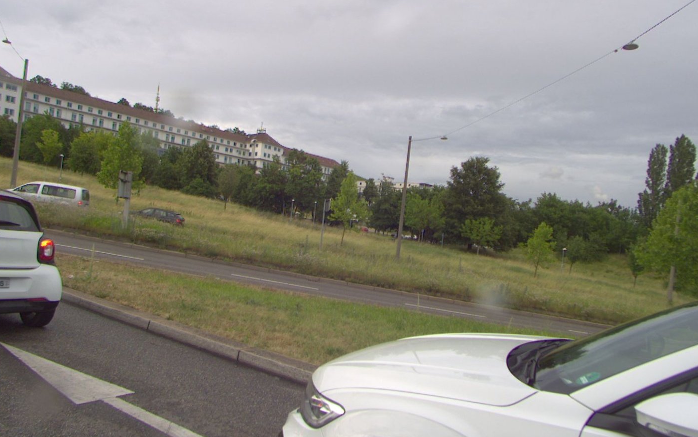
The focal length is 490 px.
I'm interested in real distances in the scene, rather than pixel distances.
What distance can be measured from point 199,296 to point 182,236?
1336cm

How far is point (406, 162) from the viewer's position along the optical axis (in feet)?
141

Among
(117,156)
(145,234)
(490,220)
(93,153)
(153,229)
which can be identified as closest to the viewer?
(145,234)

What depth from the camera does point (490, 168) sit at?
80250 mm

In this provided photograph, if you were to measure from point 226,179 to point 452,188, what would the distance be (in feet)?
116

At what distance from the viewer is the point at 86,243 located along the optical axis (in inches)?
730

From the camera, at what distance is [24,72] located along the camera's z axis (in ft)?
128

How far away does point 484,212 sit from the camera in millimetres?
75065

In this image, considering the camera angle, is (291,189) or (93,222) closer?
(93,222)

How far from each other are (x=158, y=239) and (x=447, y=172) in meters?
64.3

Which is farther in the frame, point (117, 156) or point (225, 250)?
point (117, 156)

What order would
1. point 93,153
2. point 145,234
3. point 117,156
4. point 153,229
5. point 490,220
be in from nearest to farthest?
point 145,234, point 153,229, point 117,156, point 490,220, point 93,153

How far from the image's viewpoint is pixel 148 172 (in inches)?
2338

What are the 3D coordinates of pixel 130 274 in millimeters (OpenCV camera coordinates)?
(-4991, 1228, 11010)

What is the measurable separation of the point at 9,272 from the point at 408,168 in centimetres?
3942

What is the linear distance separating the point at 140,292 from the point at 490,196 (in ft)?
236

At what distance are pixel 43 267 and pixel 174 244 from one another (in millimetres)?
15740

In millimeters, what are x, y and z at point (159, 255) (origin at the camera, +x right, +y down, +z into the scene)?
(-7394, 1399, 18855)

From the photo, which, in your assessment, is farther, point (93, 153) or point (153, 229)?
point (93, 153)

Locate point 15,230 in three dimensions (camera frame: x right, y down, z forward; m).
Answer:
(-3.57, 0.13, 5.12)

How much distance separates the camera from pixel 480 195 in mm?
76212

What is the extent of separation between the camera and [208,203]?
7785 centimetres

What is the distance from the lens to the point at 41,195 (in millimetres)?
26850
